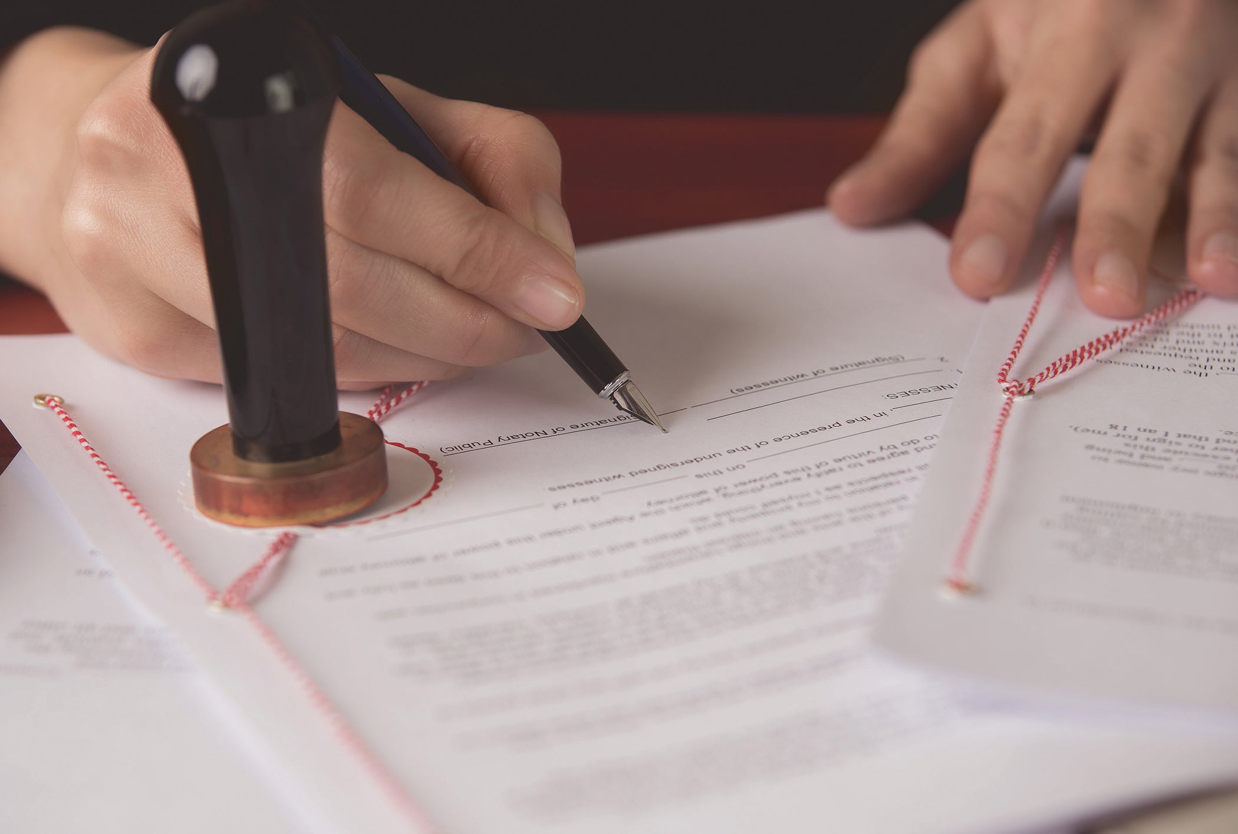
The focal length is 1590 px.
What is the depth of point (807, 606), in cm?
28.4
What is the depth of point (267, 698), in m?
0.27
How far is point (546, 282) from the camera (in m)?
0.33
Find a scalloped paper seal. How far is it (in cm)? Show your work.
Pixel: (380, 513)
Edges: (200, 520), (442, 480)
Apparent size = sqrt((442 - 200)**2 + (520 - 480)**2) = 245 px
Actual size ~ 5.0 cm
Depth = focal length * actual size / apparent size = 1590 * 5.0 / 245 = 32.4 cm
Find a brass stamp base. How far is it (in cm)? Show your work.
Pixel: (291, 480)
Edges: (194, 490), (385, 470)
Apparent size = sqrt((385 - 194)**2 + (490 - 470)**2) = 192 px
Actual size ~ 3.6 cm
Depth = focal length * actual size / apparent size = 1590 * 3.6 / 192 = 29.8 cm
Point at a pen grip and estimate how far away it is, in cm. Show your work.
Pixel: (586, 354)
Edges: (537, 330), (614, 380)
Apparent size = sqrt((614 - 537)**2 + (380 - 330)**2) = 92 px
Actual size ~ 2.0 cm
Depth = focal length * actual size / apparent size = 1590 * 2.0 / 92 = 34.6 cm
